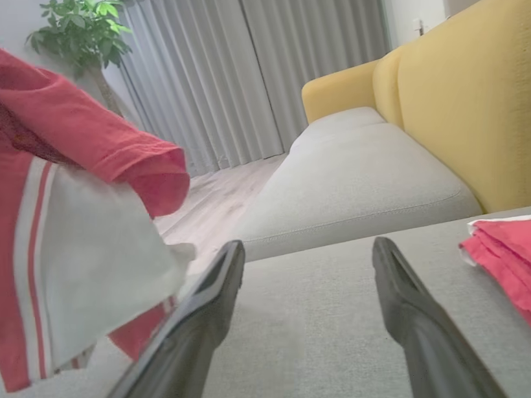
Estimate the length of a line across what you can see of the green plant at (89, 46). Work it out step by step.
True size ~ 69.3 cm
Edge pixels: (72, 68), (117, 11)
Size in pixels = sqrt((117 - 72)**2 + (68 - 11)**2) = 73 px
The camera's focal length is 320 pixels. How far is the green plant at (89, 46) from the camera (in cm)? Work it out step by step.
Distance from the camera = focal length * true size / size in pixels = 320 * 69.3 / 73 = 303.8 cm
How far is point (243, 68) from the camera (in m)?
3.578
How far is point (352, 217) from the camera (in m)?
0.655
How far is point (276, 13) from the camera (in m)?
3.332
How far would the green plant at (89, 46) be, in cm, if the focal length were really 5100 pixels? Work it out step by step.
Distance from the camera = focal length * true size / size in pixels = 5100 * 69.3 / 73 = 4841.5 cm
